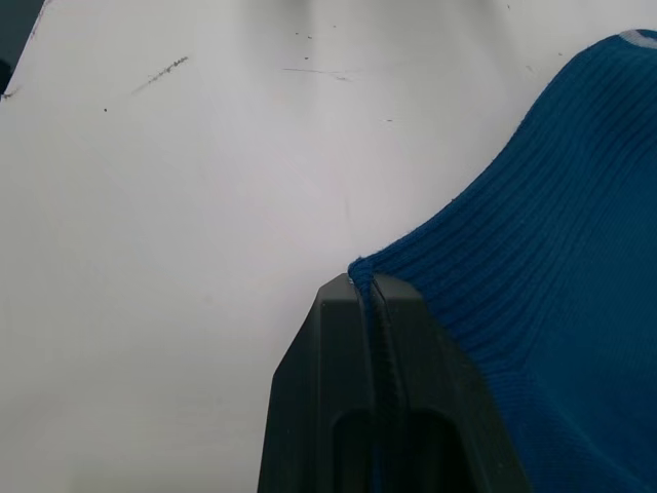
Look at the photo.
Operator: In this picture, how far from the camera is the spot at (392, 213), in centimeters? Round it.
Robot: That's 11 centimeters.
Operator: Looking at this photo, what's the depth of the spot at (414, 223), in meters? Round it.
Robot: 0.10 meters or so.
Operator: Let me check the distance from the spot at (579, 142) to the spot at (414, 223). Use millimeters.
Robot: Estimated: 63 millimeters.
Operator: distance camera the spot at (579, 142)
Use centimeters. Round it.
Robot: It's 12 centimeters away.
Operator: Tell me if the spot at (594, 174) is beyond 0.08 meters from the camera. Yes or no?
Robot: Yes
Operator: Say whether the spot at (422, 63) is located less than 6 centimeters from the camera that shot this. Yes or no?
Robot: No
